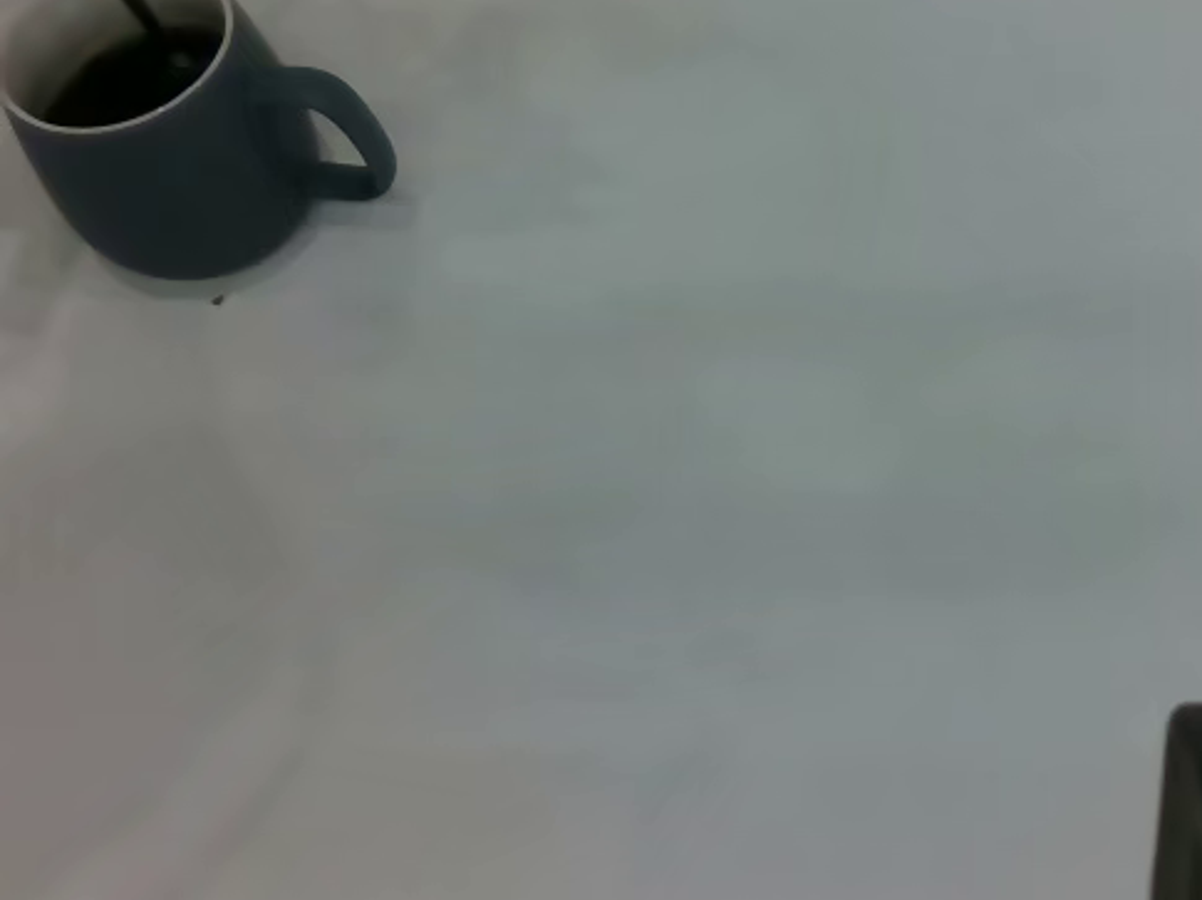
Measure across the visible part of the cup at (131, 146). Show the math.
Physical span ≈ 9.1 cm
Endpoints: (53, 199), (272, 54)
Apparent span = √((272 − 53)² + (199 − 54)²) = 263 px
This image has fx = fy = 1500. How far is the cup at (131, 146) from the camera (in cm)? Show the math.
Depth = focal length × physical span ÷ apparent span = 1500 × 9.1 ÷ 263 = 51.9 cm
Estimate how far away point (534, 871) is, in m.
0.455
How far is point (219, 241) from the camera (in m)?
0.551
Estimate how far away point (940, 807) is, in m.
0.463
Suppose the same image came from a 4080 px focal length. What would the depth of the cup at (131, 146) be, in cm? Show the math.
Depth = focal length × physical span ÷ apparent span = 4080 × 9.1 ÷ 263 = 141.2 cm
